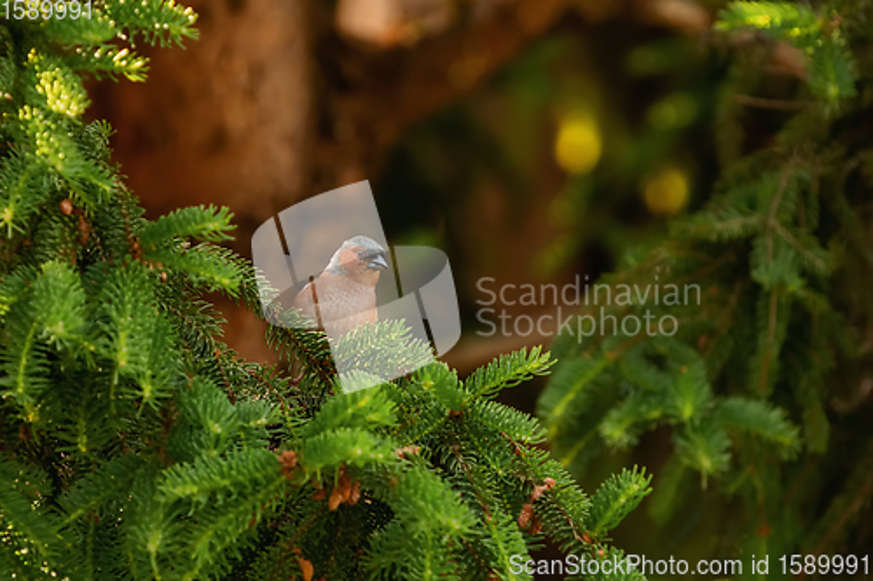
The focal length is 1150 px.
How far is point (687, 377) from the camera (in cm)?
108.0
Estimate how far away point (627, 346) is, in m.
1.146
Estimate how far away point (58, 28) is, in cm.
69.5
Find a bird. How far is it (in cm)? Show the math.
Pixel: (344, 288)
Endpoints: (320, 328), (376, 241)
Size in the image = √((376 − 320)² + (328 − 241)²) = 103 px
Real size ≈ 7.0 cm
Depth = focal length × real size ÷ size in the image = 1150 × 7.0 ÷ 103 = 78.2 cm
